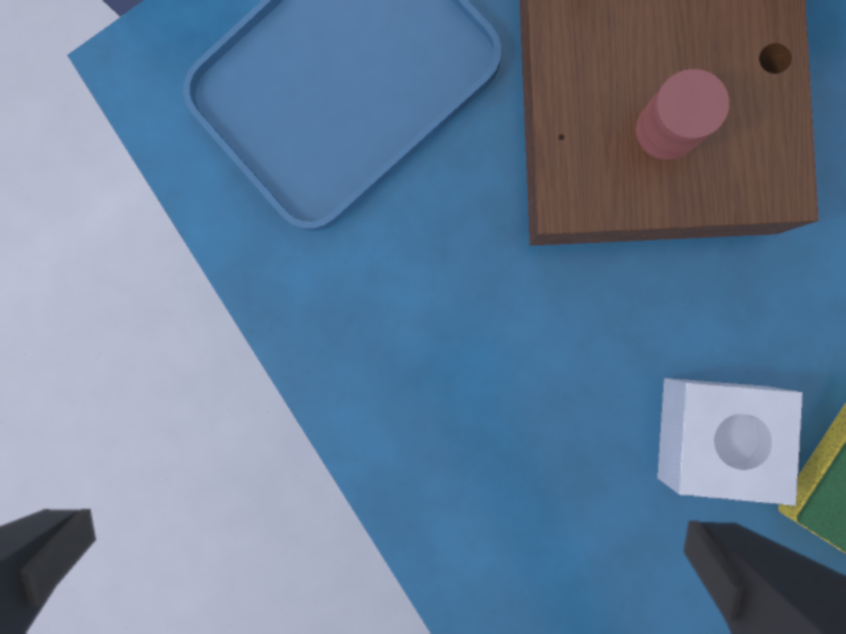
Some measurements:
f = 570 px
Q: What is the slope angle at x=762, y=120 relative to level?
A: Roughly 0 deg
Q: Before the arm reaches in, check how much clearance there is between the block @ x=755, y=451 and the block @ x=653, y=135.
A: Roughly 9.5 cm
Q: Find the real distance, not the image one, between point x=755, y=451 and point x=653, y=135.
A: Roughly 20.7 cm
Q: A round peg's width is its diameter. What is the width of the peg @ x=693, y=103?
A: Roughly 3.8 cm
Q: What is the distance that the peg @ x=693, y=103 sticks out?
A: Roughly 3.9 cm
